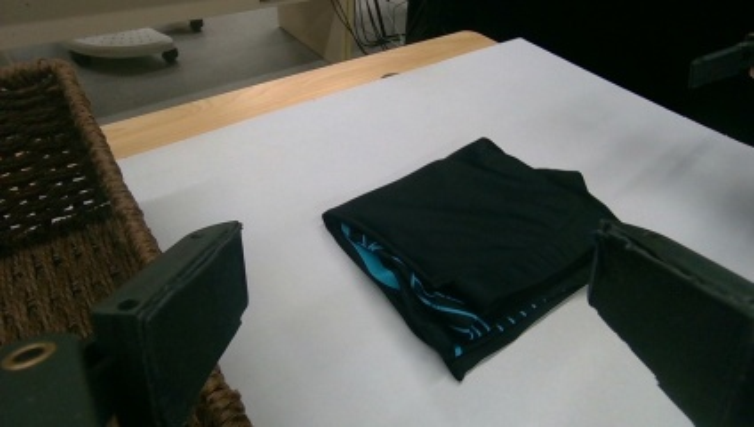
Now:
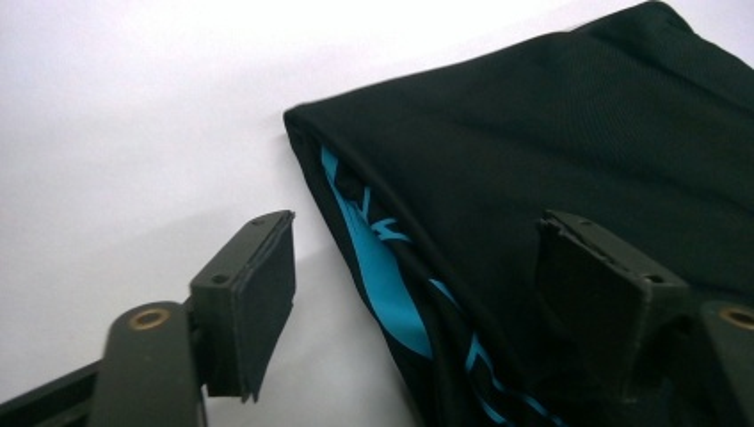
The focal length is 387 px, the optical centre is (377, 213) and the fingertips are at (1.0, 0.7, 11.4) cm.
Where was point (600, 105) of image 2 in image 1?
[457, 188]
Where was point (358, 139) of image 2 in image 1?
[356, 216]
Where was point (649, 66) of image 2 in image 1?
[479, 168]
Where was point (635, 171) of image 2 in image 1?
[474, 211]
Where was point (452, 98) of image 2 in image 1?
[393, 195]
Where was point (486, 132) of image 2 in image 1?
[409, 206]
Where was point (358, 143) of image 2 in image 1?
[356, 217]
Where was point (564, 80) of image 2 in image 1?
[441, 180]
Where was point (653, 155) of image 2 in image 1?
[482, 203]
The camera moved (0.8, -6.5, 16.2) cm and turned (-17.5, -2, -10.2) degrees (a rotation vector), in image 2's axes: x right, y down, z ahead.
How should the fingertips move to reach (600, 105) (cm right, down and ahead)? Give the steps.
Match in image 1: (457, 188)
Lens distortion: small
With the camera's turn undone = (457, 188) rotated by (17.5, 2, 10.2) degrees = (491, 80)
Shift in x = 491 - 600 = -109 px
Pixels from centre = 491 - 377 = 114 px
Depth = (focal length · move right - pixels from centre · move ahead) / shift = (387 · 0.8 - 114 · 16.2) / (-109) = (309.6 - 1846.8) / (-109) = -1537.2 / (-109) = 14.1 cm
Right of the camera = (x - centre x) · depth / focal length = (600 - 377) · 14.1 / 387 = 8.1 cm
Down from the camera = (y - centre y) · depth / focal length = (105 - 213) · 14.1 / 387 = -3.9 cm
From the fingertips = (right, down, depth) - fingertips = (8.1, -3.9, 14.1) - (1.0, 0.7, 11.4) = (7.1, -4.6, 2.7) cm
Between the fingers? no
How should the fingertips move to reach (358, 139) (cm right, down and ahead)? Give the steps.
Match in image 1: (356, 216)
Lens distortion: small
With the camera's turn undone = (356, 216) rotated by (17.5, 2, 10.2) degrees = (380, 92)
Shift in y = 92 - 139 = -47 px
Pixels from centre = 92 - 213 = -121 px
Depth = (focal length · move down - pixels from centre · move ahead) / shift = (387 · (-6.5) - (-121) · 16.2) / (-47) = (-2515.5 - (-1960.2)) / (-47) = -555.3 / (-47) = 11.8 cm
Right of the camera = (x - centre x) · depth / focal length = (358 - 377) · 11.8 / 387 = -0.6 cm
Down from the camera = (y - centre y) · depth / focal length = (139 - 213) · 11.8 / 387 = -2.3 cm
From the fingertips = (right, down, depth) - fingertips = (-0.6, -2.3, 11.8) - (1.0, 0.7, 11.4) = (-1.6, -3.0, 0.4) cm
Between the fingers? no
